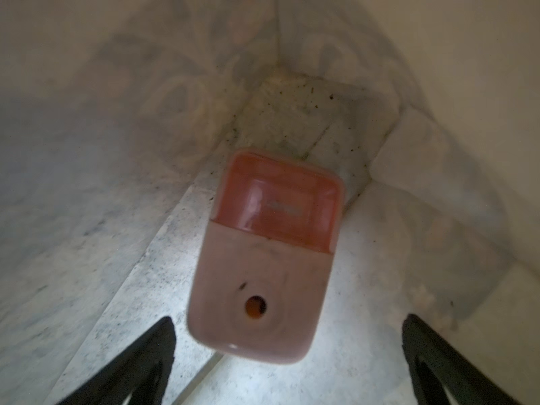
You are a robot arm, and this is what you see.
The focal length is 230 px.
- Can you estimate how far the surface at (331, 385) is from the surface at (290, 378)?
- 3.0 cm.
- Tell me the distance between the surface at (419, 327) and the surface at (381, 357).
- 7.6 cm.
- Tell me the distance between the camera and the surface at (381, 357).
- 14.2 cm.
- Quick sanity check: the surface at (425, 355) more than 4 cm out from the camera?
- Yes.
